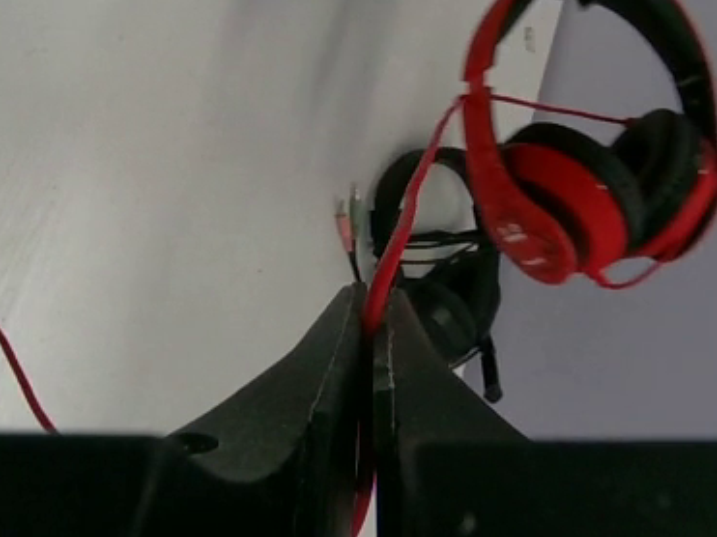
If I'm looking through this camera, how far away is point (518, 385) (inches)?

31.0 inches

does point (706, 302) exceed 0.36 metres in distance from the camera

yes

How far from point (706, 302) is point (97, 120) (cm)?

55.3 centimetres

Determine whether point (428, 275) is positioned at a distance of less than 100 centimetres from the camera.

yes

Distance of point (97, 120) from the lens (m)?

0.447 metres

